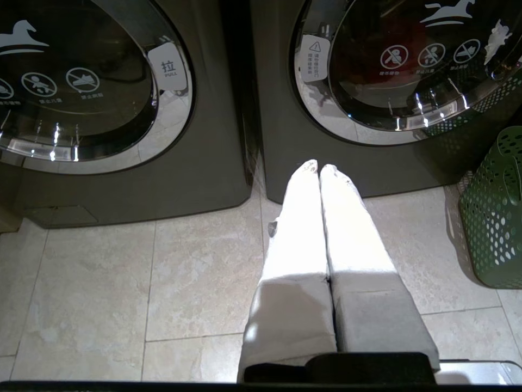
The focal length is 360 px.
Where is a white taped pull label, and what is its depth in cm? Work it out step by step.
Location: (163, 55)
Edge pixels: (160, 45), (175, 90)
Apparent size = √((175 - 160)² + (90 - 45)²) = 47 px
Real size ≈ 8.8 cm
Depth = focal length × real size / apparent size = 360 × 8.8 / 47 = 67.4 cm
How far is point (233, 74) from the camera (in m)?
0.743
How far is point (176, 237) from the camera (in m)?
1.110
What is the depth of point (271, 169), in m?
0.999
